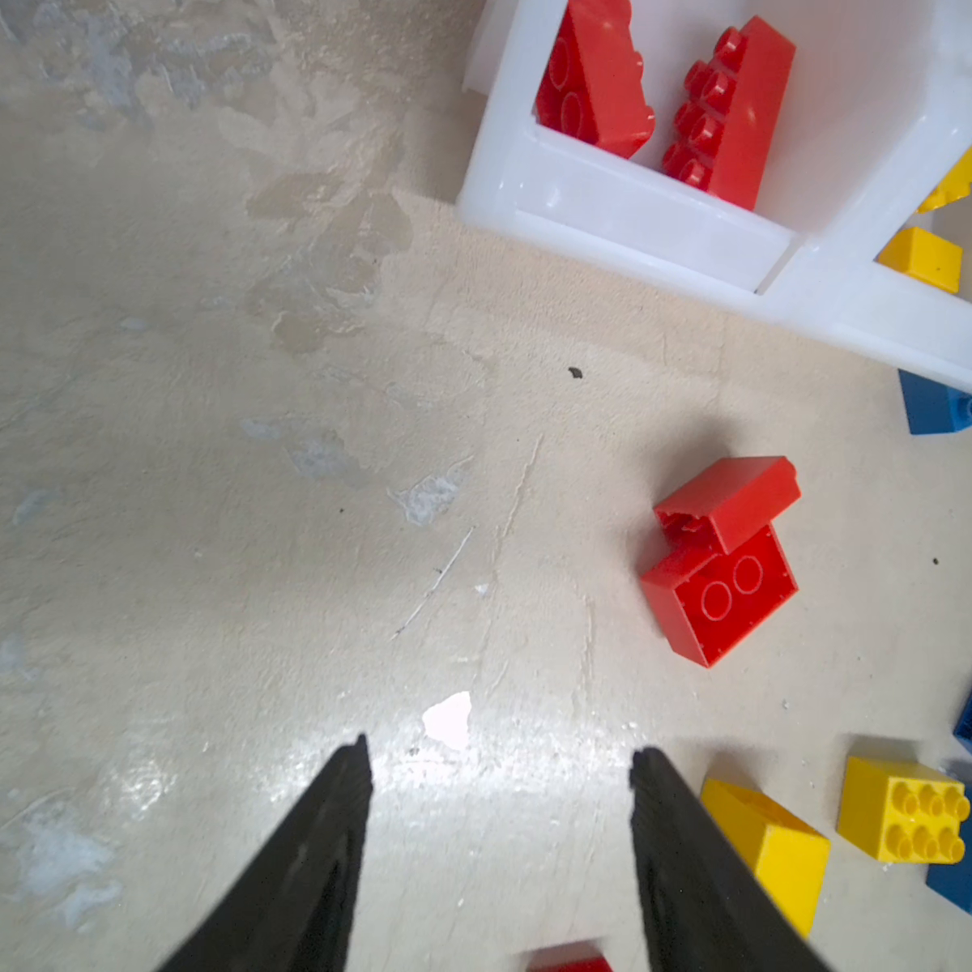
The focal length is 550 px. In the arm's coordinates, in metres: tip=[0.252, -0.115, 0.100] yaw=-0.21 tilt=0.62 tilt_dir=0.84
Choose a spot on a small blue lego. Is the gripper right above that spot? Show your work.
Small blue lego: pixel (944, 403)
Where the gripper would land: (410, 657)
Error right in the picture ≈ 0.230 m
Error up in the picture ≈ 0.086 m
Picture right, in the arm's axes = (cos(yaw), sin(yaw)) = (cos(-0.21), sin(-0.21)) = (0.978, -0.208)
Picture up, in the arm's axes = (-sin(yaw), cos(yaw)) = (0.208, 0.978)
Move = error right * picture right + error up * picture up = 0.230 * (0.978, -0.208) + 0.086 * (0.208, 0.978) = (0.243, 0.036) m
Target = tip + move = (0.252, -0.115) + (0.243, 0.036) = (0.495, -0.079) m
Length of the move = sqrt(0.243^2 + 0.036^2) = 0.246 m
Lined up (within 0.02 m)? 0.246 >= 0.02, so no
